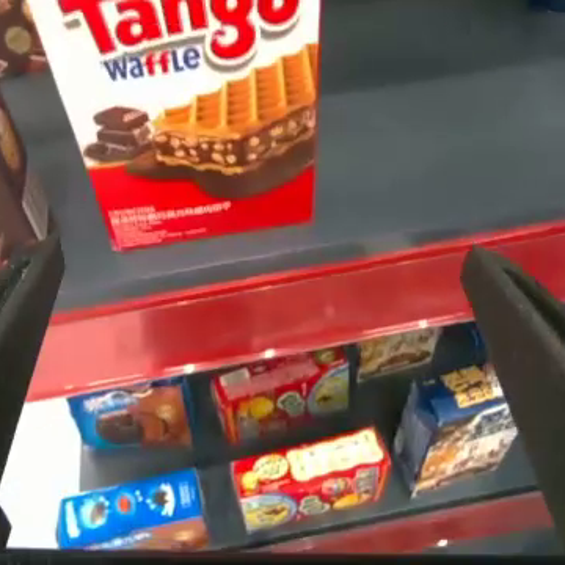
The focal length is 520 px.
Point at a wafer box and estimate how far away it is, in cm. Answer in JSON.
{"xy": [187, 76], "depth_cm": 17.6}
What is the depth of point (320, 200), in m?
0.243
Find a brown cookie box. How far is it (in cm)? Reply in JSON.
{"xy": [7, 24], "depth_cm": 34.2}
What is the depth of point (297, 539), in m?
0.492
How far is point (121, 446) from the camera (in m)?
0.564
